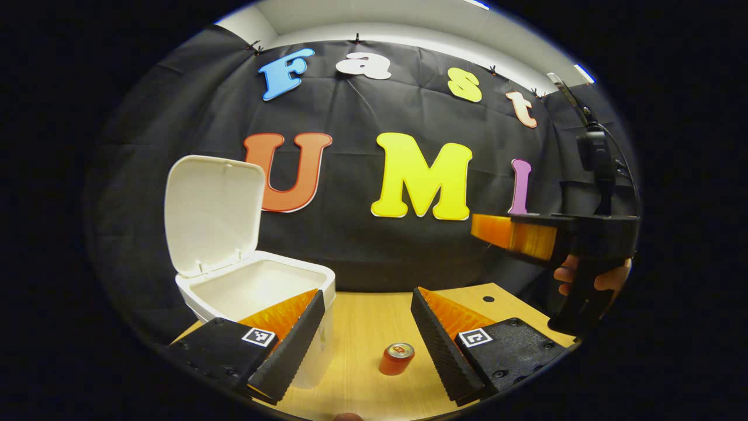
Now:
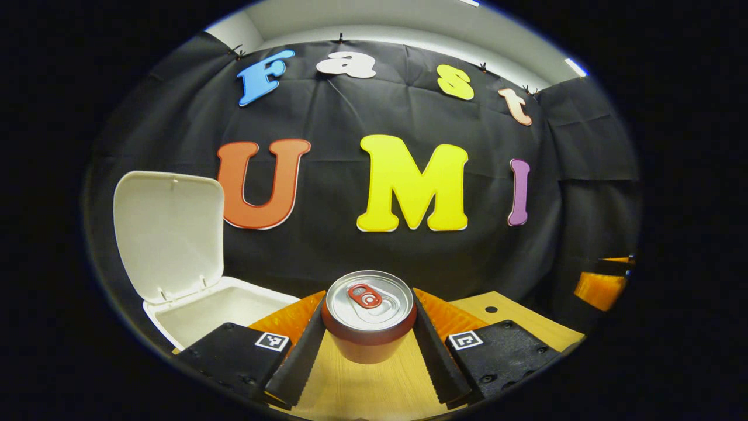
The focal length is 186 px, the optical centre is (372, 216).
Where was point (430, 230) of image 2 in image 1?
[435, 218]
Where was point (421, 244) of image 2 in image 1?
[426, 230]
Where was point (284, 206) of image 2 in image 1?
[307, 192]
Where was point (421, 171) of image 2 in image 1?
[429, 166]
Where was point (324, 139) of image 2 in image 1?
[343, 134]
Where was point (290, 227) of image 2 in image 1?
[311, 210]
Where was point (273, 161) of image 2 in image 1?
[298, 152]
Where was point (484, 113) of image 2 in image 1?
[491, 115]
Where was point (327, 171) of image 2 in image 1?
[346, 162]
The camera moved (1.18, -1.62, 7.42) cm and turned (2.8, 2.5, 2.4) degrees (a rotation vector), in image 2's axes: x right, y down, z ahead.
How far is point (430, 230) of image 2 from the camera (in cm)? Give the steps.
In image 1: (435, 218)
Lens distortion: small
Without the rotation = (435, 218) rotated by (-2.8, -2.5, -2.4) degrees = (426, 225)
Parallax in y = 225 - 230 = -5 px, too small to triangulate
Estimated depth: about 53.5 cm
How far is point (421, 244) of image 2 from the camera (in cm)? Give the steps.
In image 1: (426, 230)
Lens distortion: small
Without the rotation = (426, 230) rotated by (-2.8, -2.5, -2.4) degrees = (418, 237)
Parallax in y = 237 - 244 = -7 px, too small to triangulate
Estimated depth: about 53.2 cm
